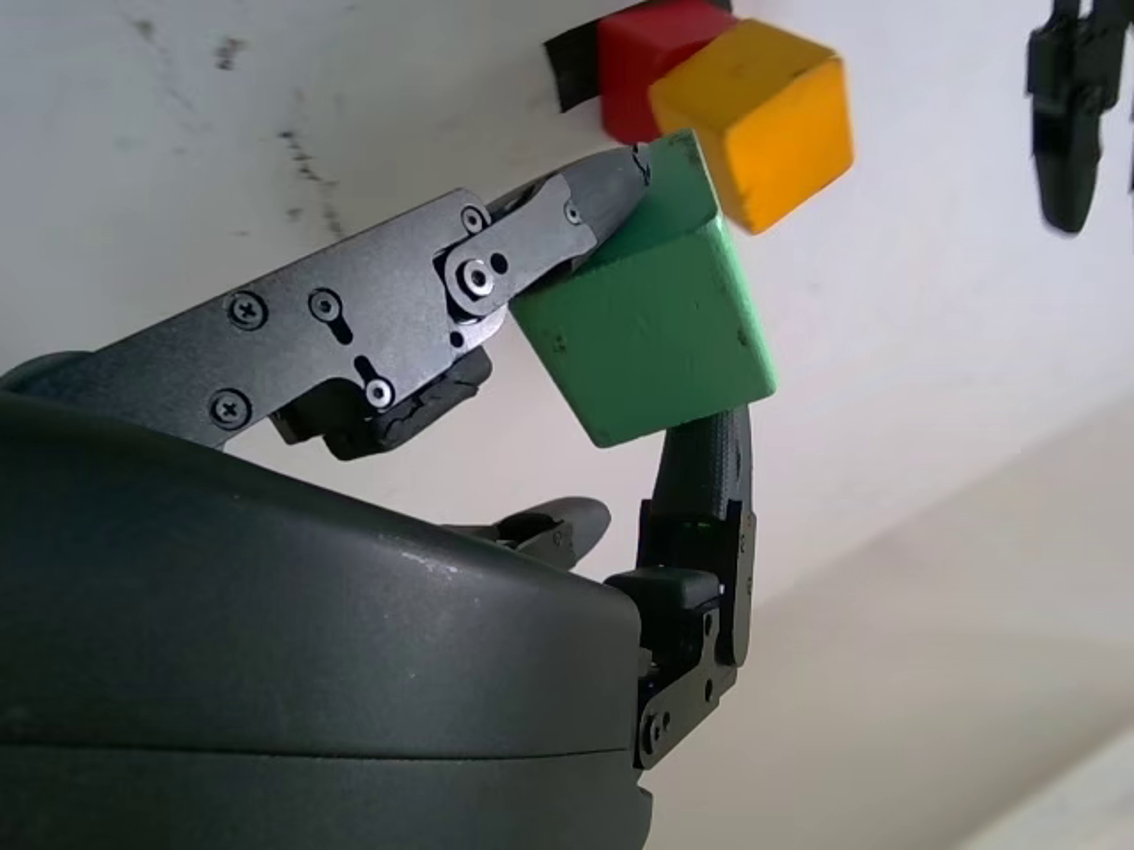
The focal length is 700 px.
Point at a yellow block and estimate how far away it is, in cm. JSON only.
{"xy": [762, 92], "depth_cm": 21.5}
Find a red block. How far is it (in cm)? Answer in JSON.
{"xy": [647, 39], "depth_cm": 24.6}
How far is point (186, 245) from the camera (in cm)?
25.9
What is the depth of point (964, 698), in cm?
68.7
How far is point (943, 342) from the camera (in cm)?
50.1
